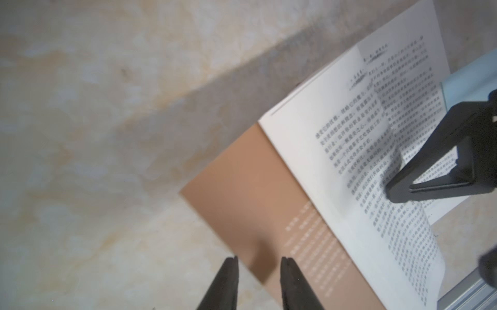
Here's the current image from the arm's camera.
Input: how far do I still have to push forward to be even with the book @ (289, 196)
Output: 0.018 m
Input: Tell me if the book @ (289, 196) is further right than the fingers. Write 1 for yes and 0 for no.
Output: 1
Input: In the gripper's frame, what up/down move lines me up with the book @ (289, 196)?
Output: up 0.024 m
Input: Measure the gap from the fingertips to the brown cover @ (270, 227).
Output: 0.018 m
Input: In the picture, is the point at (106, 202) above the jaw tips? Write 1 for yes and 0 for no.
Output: 1
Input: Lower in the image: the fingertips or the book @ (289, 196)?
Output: the fingertips
